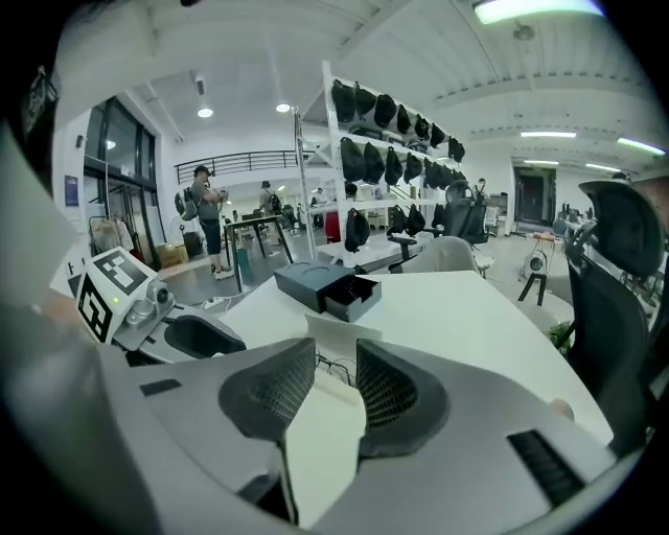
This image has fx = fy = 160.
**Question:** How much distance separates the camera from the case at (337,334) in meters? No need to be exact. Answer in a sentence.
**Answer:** By my estimate, the case at (337,334) is 0.27 metres from the camera.

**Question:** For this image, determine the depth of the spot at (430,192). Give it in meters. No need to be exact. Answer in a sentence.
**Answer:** The camera depth at the spot at (430,192) is 1.44 metres.

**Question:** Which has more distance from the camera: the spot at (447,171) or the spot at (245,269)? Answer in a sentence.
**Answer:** Between the spot at (245,269) and the spot at (447,171), the one lying at greater depth is the spot at (245,269).

